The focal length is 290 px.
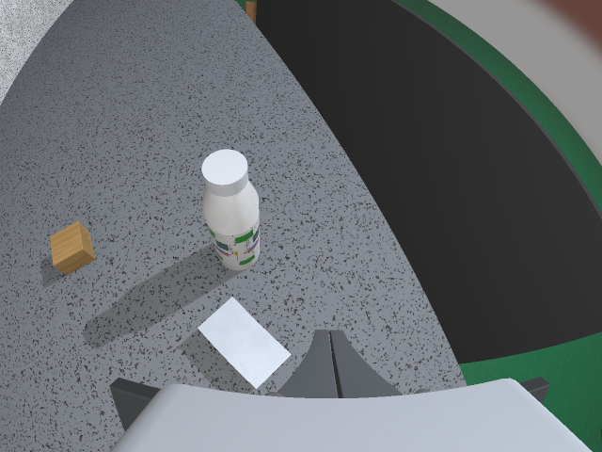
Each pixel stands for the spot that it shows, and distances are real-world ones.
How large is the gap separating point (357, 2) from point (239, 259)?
79.0 centimetres

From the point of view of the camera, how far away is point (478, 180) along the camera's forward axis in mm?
505

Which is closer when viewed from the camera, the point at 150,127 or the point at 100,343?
the point at 100,343

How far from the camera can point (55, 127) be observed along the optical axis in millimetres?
353

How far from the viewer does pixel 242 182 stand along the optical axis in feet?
0.586

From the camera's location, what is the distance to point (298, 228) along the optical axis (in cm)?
31.8

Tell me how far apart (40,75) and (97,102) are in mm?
323

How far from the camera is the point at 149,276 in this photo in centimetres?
26.9

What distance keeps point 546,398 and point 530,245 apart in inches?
53.10

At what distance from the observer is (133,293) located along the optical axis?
10.14 inches

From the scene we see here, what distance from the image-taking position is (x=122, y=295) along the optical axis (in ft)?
0.835

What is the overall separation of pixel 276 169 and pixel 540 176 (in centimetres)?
44.0

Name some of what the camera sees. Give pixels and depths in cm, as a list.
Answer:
- bottle (231, 209): 19.3 cm
- block (244, 342): 23.2 cm

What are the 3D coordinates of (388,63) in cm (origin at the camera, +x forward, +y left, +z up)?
(63.5, -22.5, 41.9)

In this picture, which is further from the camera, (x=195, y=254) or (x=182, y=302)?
(x=195, y=254)

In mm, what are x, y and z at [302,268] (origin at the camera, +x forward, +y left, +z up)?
(296, -1, -44)

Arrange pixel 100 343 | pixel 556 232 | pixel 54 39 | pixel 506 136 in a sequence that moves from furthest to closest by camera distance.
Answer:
pixel 54 39, pixel 506 136, pixel 556 232, pixel 100 343

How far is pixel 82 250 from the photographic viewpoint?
24.1 cm
